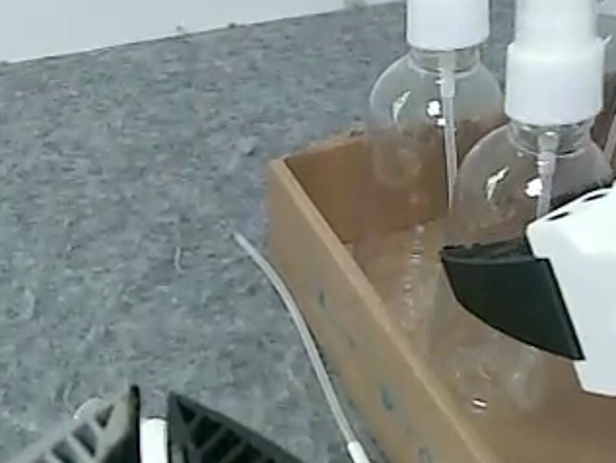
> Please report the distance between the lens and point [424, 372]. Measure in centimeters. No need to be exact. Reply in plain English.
Roughly 22 cm.
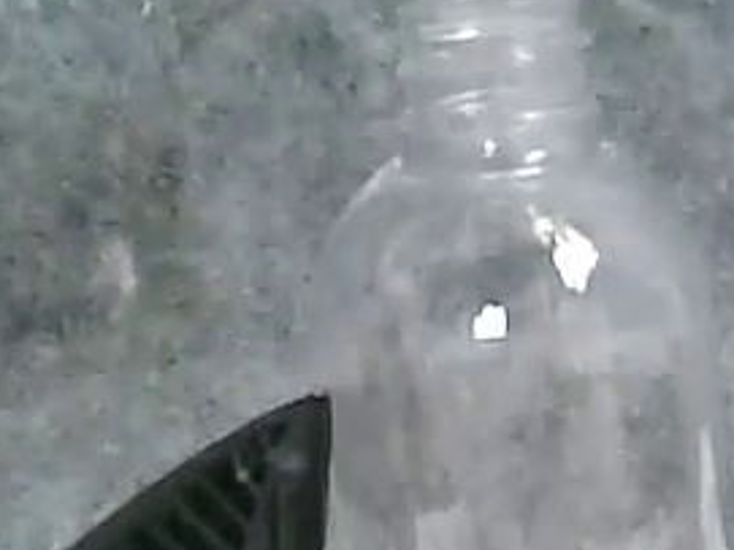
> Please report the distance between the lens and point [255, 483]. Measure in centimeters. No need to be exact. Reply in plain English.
Roughly 12 cm.
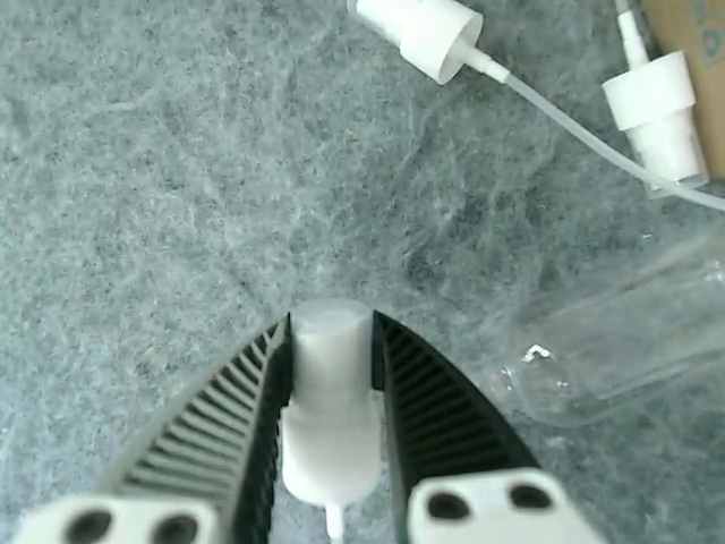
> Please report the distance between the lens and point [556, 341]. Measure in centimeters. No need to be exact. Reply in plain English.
Roughly 17 cm.
